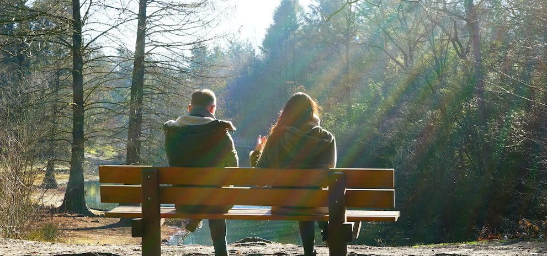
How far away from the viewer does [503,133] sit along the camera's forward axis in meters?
15.0

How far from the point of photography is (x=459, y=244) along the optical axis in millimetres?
9000

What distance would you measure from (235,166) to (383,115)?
20.6m

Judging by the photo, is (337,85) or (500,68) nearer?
(500,68)

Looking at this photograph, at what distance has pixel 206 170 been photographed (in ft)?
16.7

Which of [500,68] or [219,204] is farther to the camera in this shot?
[500,68]

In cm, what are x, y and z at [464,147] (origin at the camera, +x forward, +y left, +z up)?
(1705, -520, -53)

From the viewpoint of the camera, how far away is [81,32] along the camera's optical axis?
61.9ft

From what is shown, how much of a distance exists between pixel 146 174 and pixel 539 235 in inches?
260

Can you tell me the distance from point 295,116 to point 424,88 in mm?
19184

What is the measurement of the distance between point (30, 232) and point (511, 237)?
9.12 m

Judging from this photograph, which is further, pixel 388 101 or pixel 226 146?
pixel 388 101

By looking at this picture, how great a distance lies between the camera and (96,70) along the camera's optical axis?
21.2m

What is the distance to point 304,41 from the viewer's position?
147 feet

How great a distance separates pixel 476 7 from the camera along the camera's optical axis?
19.0 m

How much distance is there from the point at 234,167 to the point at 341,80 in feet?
101

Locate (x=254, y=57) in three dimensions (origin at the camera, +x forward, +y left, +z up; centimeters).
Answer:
(5656, 175, 641)

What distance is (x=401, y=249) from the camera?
809cm

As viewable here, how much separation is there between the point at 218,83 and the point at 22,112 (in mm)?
7274

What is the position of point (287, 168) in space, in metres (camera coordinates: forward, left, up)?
(5.24, -0.12, -0.34)

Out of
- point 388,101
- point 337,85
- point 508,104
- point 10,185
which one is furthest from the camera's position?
point 337,85

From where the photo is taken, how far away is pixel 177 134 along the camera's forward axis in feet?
17.9

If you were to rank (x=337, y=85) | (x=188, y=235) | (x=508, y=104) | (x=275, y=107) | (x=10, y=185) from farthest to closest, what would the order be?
(x=275, y=107) → (x=337, y=85) → (x=188, y=235) → (x=508, y=104) → (x=10, y=185)
